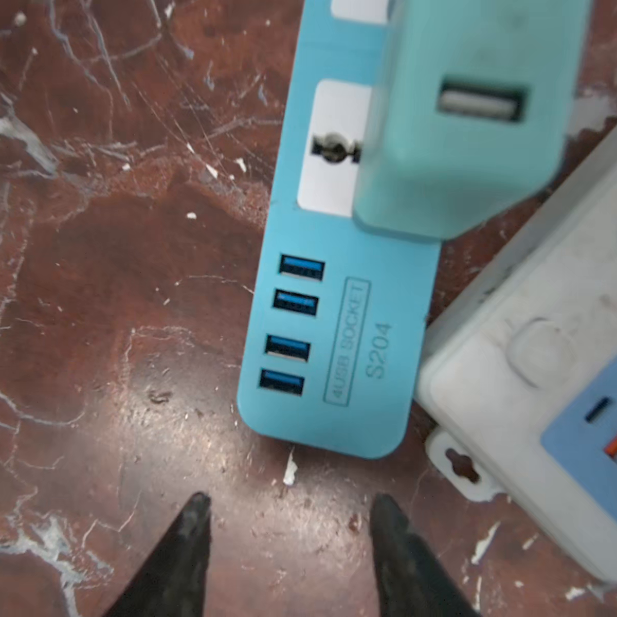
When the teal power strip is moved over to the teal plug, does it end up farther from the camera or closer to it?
closer
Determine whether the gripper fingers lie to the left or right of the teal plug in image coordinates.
left
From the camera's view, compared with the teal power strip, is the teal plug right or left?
right
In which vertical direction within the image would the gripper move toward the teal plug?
up
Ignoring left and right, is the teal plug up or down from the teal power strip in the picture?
up
